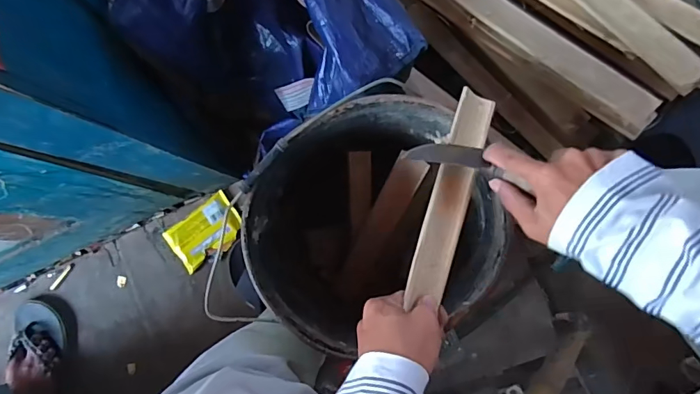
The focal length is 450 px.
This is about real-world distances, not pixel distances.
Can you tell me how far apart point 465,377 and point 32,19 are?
82.2cm

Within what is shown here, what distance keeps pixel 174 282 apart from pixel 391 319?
2.109 feet

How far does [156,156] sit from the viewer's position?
61.7 cm

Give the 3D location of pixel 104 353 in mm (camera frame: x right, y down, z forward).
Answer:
(-469, 299, 863)

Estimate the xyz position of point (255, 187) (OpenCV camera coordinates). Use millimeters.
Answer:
(-107, -11, 507)

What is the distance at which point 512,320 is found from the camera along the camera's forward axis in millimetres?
827

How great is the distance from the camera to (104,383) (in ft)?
2.86

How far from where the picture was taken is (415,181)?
0.64m

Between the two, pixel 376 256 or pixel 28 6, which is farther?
pixel 376 256

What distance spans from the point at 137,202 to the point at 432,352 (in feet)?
1.98

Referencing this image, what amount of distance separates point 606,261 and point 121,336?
84.2cm

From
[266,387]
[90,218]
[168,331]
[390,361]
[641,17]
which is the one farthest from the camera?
[168,331]

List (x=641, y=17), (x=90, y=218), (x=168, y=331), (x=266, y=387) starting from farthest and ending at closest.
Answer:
(x=168, y=331) → (x=90, y=218) → (x=641, y=17) → (x=266, y=387)

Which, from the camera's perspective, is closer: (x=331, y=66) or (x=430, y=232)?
(x=430, y=232)

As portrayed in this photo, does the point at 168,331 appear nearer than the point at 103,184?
No

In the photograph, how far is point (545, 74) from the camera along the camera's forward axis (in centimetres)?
64.2

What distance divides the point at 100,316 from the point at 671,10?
1067mm

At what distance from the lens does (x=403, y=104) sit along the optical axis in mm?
523

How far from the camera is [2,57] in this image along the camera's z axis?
36.4 cm

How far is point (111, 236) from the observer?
90.0 centimetres

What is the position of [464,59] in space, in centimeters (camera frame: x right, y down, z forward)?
(18.9, -22.7, 74.6)

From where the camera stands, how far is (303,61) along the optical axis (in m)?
0.66

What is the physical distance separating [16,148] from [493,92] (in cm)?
65.1
